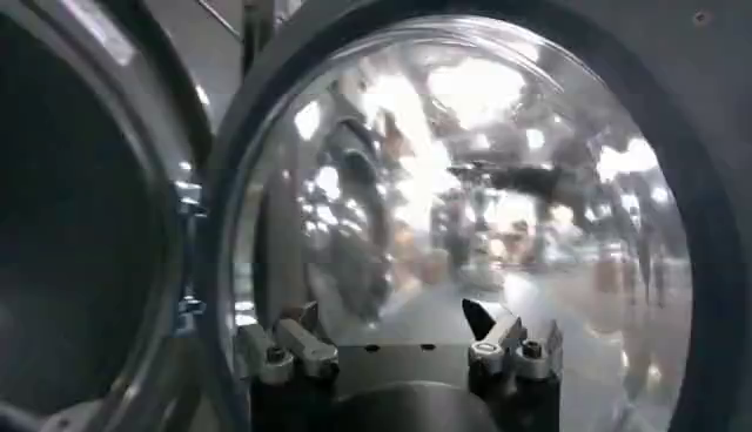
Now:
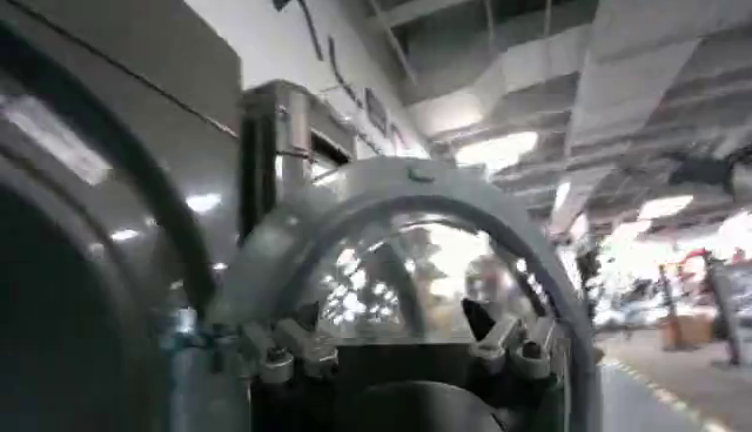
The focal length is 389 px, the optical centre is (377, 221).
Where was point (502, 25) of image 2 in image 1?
out of view
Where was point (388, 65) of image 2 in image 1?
out of view
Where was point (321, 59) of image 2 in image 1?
out of view
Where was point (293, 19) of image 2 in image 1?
out of view
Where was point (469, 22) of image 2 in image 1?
out of view
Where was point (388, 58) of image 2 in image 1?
out of view
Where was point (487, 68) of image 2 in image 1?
out of view
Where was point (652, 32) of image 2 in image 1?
out of view
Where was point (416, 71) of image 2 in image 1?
out of view
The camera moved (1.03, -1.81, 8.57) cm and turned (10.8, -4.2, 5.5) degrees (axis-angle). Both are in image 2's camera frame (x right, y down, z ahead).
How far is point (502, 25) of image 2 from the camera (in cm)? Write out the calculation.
Same point in image 1: out of view, so can't triangulate
Depth: about 526.8 cm
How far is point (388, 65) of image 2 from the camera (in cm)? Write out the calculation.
Same point in image 1: out of view, so can't triangulate
Depth: about 507.3 cm
